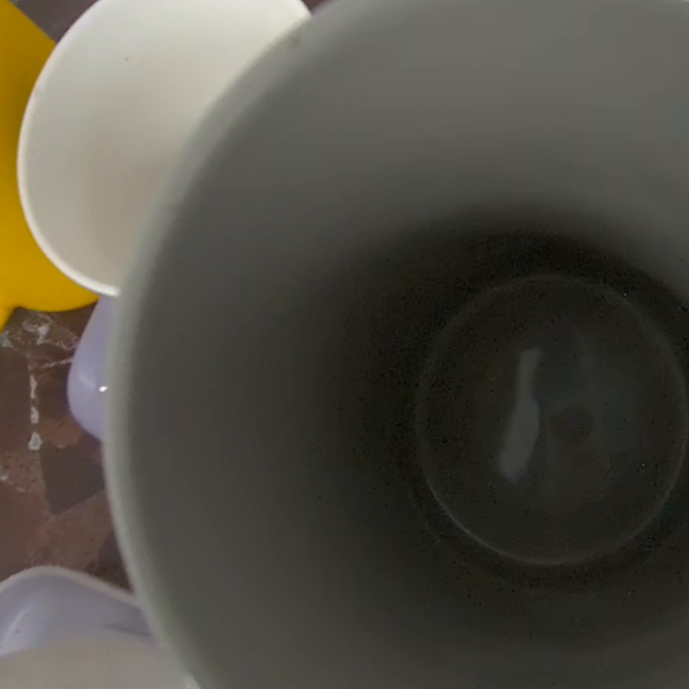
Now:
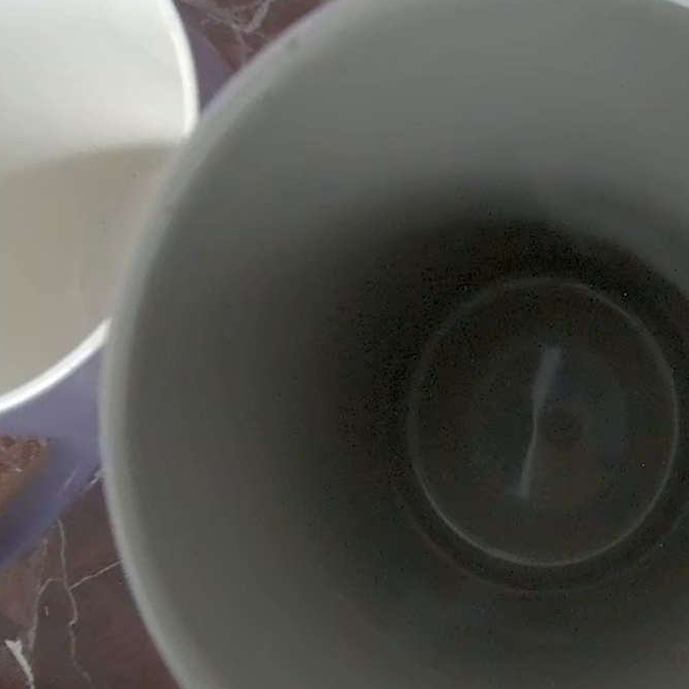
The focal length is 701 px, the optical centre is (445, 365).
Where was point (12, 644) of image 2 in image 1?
hidden
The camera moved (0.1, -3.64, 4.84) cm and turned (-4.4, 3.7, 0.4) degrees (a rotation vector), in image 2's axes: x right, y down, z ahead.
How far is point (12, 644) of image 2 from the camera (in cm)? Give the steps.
In image 1: hidden, so can't triangulate
Depth ≈ 19.7 cm
